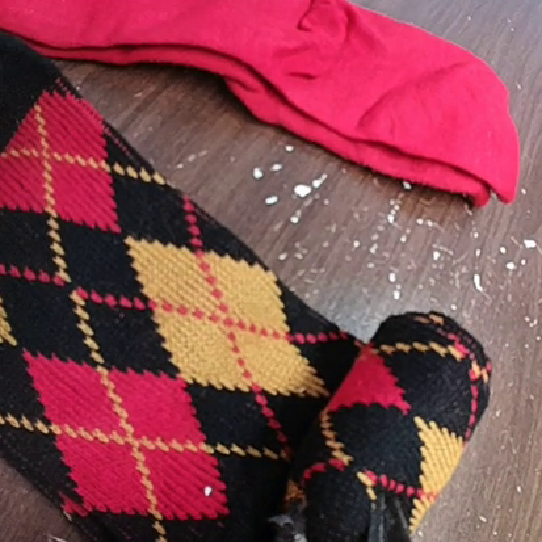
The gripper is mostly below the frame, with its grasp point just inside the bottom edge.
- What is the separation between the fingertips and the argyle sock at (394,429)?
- Roughly 1.0 inches
